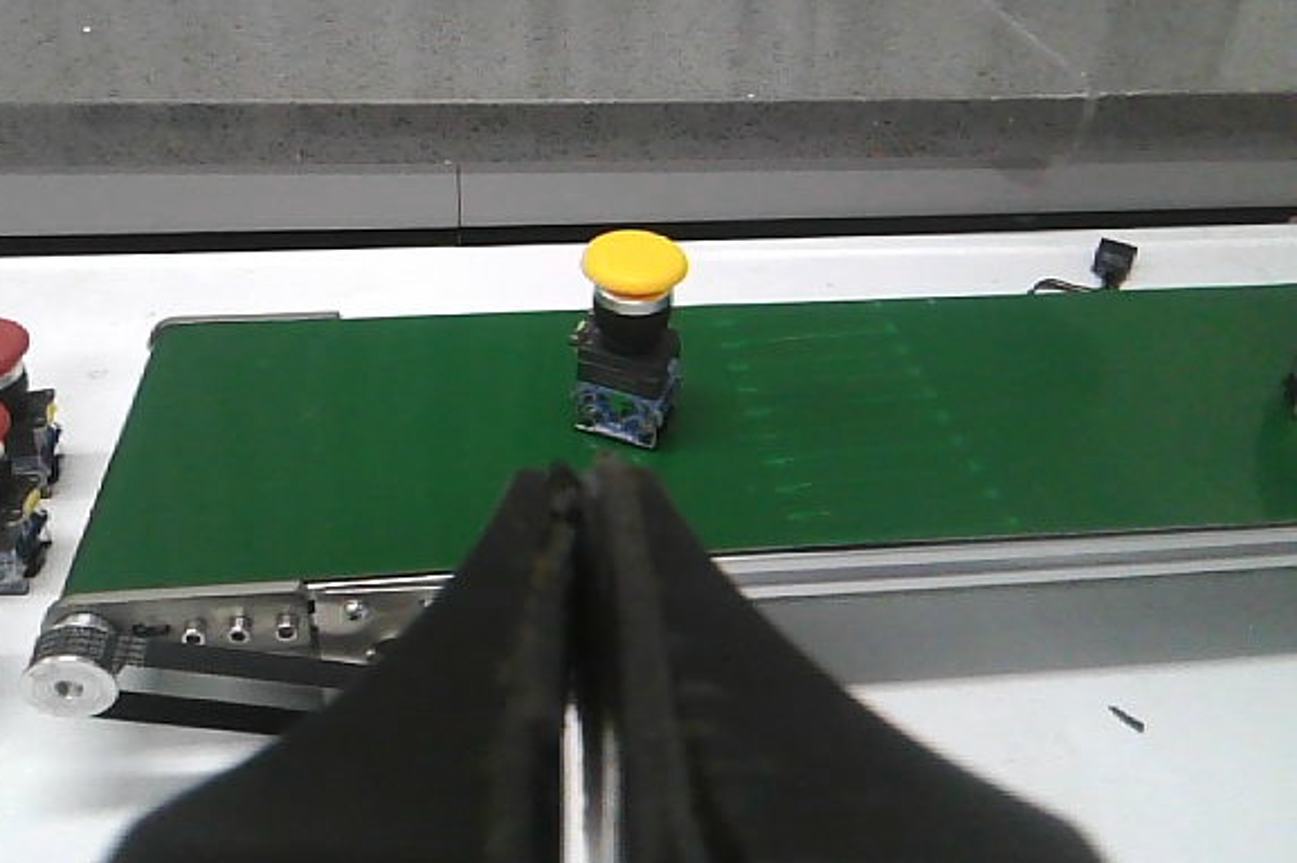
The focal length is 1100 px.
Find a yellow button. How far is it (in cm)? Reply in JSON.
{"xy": [635, 264], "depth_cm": 39.2}
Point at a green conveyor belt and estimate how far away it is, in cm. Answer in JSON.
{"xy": [291, 448], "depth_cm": 40.9}
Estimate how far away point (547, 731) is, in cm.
7.2
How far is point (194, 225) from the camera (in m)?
0.654
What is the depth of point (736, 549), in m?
0.372
